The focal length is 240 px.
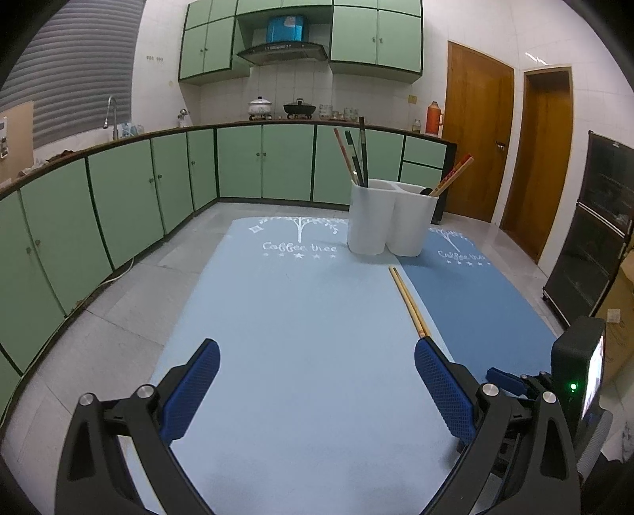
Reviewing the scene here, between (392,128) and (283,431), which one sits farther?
(392,128)

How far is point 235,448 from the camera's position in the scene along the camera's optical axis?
5.93 inches

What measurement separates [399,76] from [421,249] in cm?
216.7

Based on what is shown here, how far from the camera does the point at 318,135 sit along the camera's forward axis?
178.7 centimetres

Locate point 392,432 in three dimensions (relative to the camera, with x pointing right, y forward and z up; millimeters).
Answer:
(66, 170, -142)

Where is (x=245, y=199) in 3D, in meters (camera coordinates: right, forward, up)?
(-0.683, 2.199, 0.670)

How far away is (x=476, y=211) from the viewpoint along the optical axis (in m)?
2.38

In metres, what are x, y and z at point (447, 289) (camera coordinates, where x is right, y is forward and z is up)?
(0.210, 0.352, -0.032)

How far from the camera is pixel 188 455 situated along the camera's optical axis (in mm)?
135

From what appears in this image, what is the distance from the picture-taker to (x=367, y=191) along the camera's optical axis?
0.36 m

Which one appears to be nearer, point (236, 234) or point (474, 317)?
point (474, 317)

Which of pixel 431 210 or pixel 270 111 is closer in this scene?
pixel 431 210

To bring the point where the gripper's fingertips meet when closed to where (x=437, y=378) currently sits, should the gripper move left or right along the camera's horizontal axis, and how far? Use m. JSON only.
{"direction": "right", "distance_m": 0.051}

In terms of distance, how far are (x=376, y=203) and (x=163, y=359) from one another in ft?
1.20

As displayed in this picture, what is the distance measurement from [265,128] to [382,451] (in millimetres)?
2194

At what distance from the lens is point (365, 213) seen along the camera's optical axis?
15.06 inches

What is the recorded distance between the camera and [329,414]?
187 millimetres

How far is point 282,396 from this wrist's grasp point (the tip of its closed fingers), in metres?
0.11

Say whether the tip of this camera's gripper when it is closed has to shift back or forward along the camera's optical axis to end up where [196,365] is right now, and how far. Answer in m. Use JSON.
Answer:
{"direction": "back", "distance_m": 0.045}

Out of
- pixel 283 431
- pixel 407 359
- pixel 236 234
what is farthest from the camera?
pixel 236 234

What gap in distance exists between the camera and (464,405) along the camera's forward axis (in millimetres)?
62

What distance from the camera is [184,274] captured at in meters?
1.20

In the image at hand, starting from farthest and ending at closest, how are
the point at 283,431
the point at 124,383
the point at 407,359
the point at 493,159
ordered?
the point at 493,159 → the point at 124,383 → the point at 407,359 → the point at 283,431

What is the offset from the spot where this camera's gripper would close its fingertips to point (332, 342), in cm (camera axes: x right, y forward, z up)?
(1.7, 12.9, -4.6)

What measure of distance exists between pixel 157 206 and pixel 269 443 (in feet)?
5.46

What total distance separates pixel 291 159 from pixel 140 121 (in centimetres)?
146.3

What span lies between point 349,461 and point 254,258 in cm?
32.7
